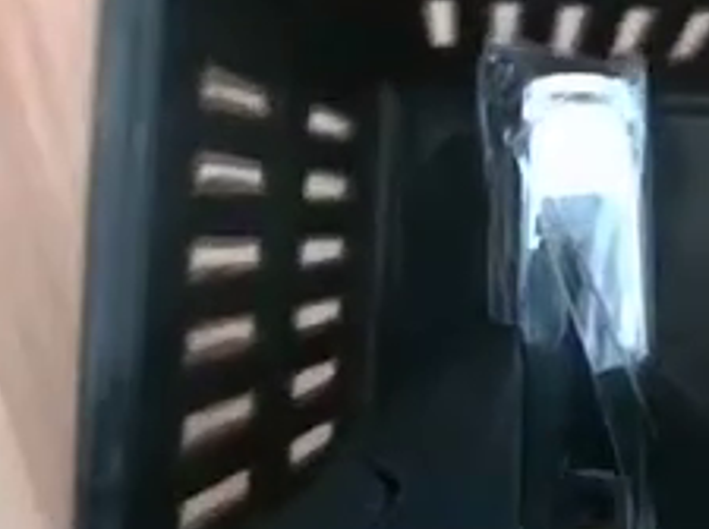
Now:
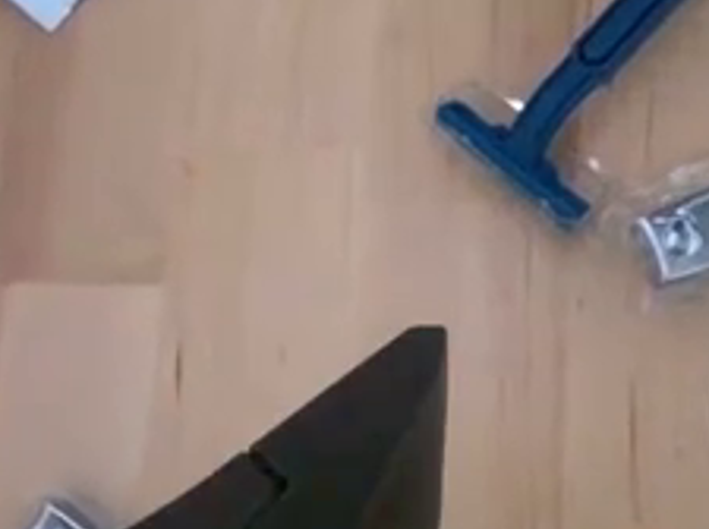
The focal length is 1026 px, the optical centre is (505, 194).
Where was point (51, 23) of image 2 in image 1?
out of view
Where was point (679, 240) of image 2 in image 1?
out of view
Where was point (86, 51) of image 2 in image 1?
out of view
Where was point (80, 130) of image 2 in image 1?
out of view
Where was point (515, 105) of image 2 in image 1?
out of view
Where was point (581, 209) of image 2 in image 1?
out of view
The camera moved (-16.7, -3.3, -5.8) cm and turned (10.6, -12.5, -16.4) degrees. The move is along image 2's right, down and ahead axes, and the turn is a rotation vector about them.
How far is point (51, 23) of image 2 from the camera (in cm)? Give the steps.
Match in image 1: out of view, so can't triangulate
Depth ≈ 25.1 cm
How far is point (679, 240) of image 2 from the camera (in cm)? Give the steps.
Match in image 1: out of view, so can't triangulate
Depth ≈ 20.2 cm
